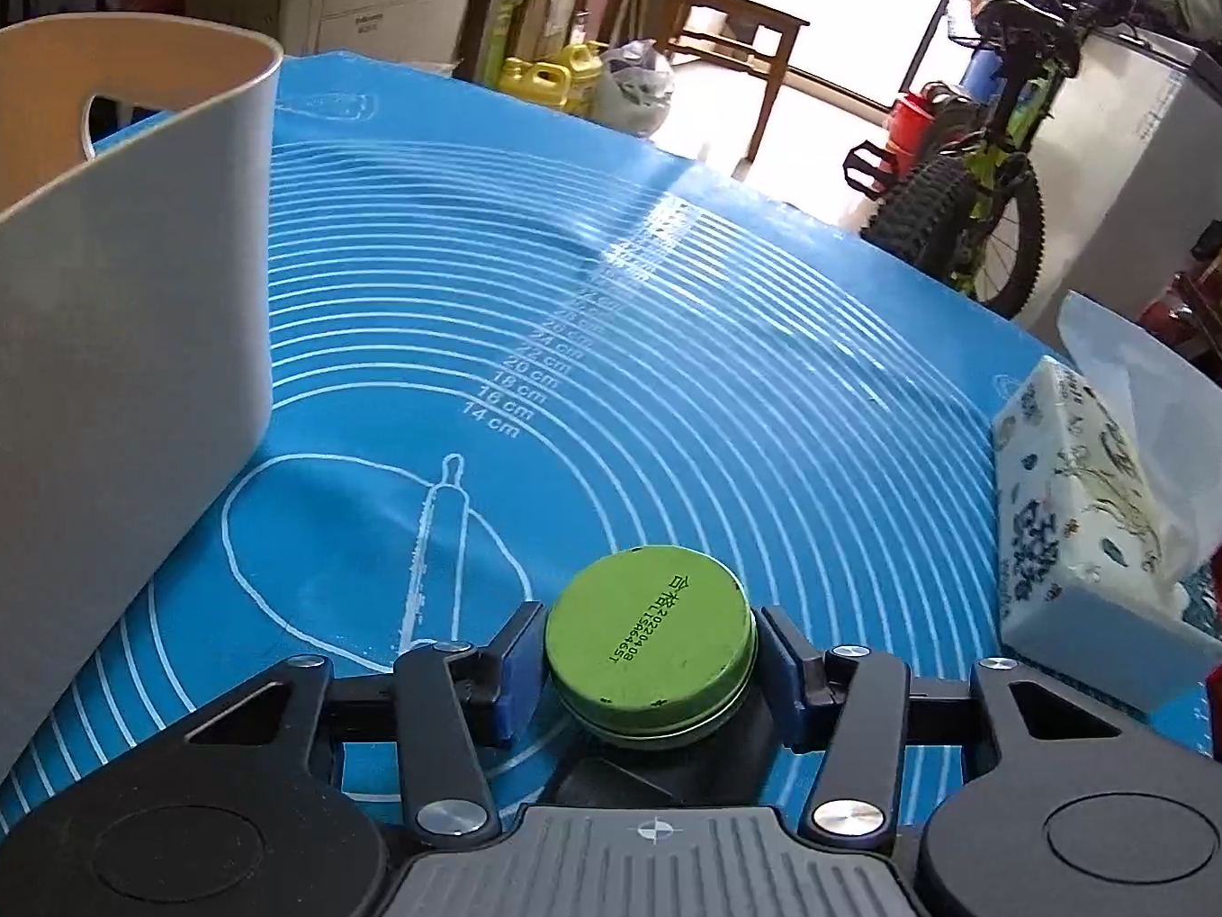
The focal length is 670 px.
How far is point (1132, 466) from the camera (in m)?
0.22
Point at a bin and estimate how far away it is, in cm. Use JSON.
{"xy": [101, 341], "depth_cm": 9.0}
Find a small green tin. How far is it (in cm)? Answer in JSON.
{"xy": [650, 629], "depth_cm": 12.5}
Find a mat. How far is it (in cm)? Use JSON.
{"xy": [659, 341], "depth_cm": 26.8}
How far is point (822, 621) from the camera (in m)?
0.20
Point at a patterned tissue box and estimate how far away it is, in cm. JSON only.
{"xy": [1082, 521], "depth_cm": 19.0}
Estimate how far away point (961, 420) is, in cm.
29.7
